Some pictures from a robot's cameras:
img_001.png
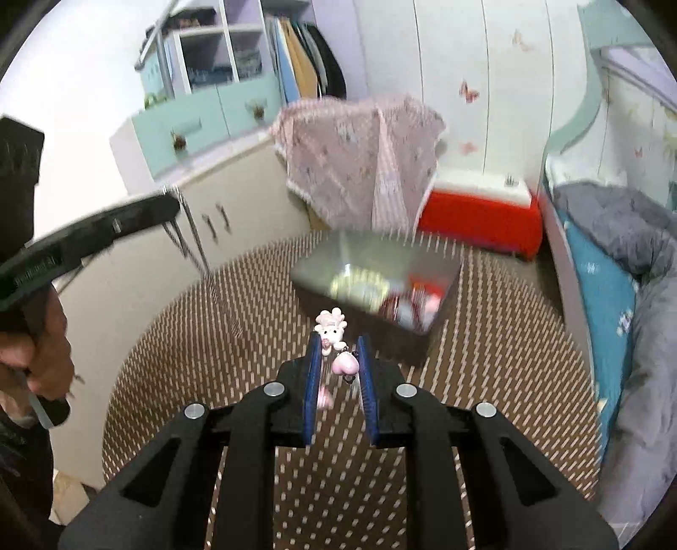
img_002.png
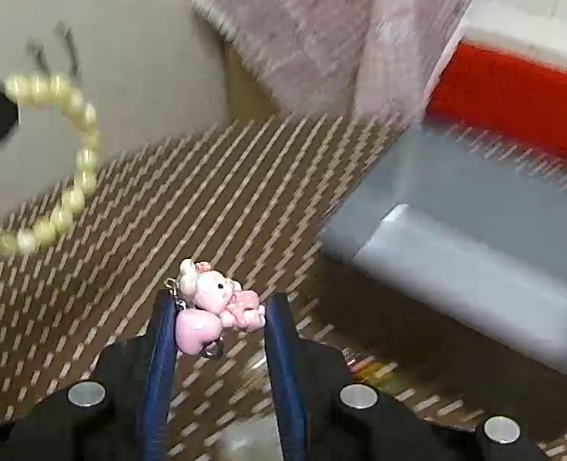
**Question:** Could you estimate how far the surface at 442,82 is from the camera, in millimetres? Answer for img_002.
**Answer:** Approx. 1295 mm.

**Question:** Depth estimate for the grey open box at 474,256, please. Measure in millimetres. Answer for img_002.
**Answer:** Approx. 259 mm.

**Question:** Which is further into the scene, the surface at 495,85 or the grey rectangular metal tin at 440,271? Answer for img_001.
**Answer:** The surface at 495,85.

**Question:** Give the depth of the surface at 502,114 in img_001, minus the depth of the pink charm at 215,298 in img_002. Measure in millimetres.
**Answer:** 914 mm.

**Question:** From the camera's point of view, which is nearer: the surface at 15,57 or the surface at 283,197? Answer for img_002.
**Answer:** The surface at 283,197.

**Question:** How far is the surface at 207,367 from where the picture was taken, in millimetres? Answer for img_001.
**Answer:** Approx. 251 mm.

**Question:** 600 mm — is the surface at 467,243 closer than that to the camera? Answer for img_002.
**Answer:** Yes.

